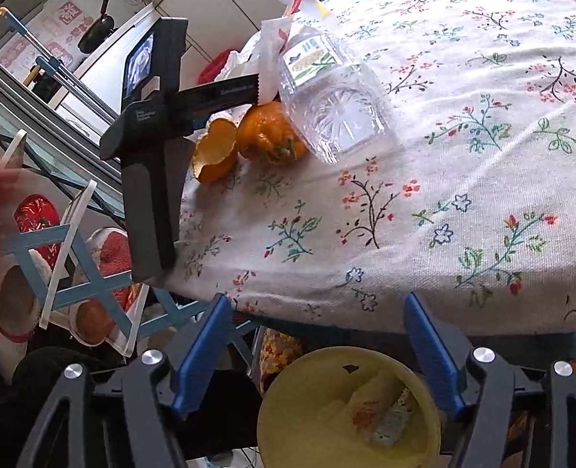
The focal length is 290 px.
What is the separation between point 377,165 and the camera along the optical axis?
0.541ft

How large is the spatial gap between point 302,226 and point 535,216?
0.422ft

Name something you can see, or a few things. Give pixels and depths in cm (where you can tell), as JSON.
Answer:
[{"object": "table", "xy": [509, 143], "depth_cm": 11.5}, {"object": "crushed clear plastic bottle", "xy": [332, 105]}]

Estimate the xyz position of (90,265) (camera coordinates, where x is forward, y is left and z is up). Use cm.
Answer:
(39.6, 32.0, -5.2)

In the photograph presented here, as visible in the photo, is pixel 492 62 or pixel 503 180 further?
pixel 492 62

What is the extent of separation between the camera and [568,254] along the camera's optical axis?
77 millimetres

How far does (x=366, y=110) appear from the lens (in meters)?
0.166

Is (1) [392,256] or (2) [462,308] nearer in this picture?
(2) [462,308]

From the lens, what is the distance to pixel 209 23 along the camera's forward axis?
1.221 meters

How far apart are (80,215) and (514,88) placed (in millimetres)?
547

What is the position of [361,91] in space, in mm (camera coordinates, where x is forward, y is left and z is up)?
(153, -42, 83)

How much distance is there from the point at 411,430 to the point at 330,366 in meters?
0.181

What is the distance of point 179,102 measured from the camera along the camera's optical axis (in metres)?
0.195

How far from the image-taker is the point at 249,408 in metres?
0.438

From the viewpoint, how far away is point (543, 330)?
0.085m

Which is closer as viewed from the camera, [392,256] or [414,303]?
[414,303]

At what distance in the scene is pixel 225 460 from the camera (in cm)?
56.9

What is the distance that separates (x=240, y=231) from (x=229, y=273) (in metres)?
0.033
